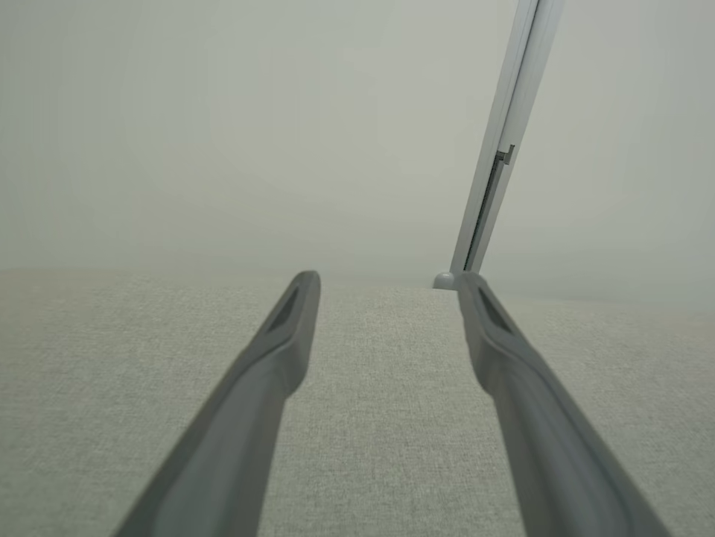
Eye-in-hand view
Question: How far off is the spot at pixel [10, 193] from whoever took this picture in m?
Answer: 0.659

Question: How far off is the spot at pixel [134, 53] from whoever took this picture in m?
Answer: 0.551

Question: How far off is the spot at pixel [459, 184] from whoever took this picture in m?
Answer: 0.631

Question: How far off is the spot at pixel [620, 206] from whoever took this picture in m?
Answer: 0.643

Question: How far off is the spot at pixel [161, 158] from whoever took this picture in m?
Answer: 0.624

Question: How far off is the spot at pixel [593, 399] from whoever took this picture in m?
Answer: 0.272

